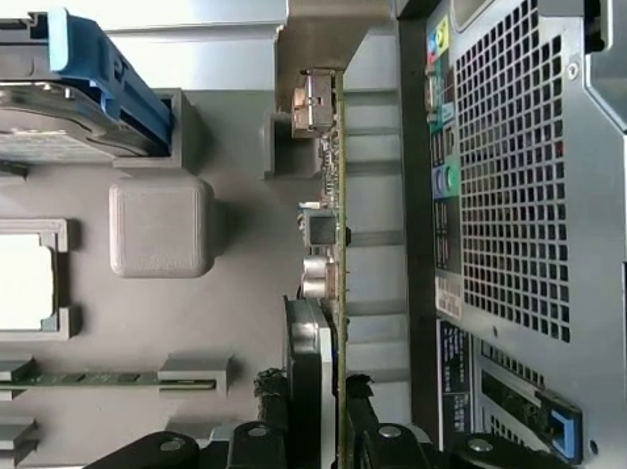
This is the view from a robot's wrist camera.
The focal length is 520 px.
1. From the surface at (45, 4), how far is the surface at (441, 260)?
259 millimeters
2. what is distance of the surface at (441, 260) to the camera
272 millimeters
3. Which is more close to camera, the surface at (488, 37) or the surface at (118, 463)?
the surface at (118, 463)
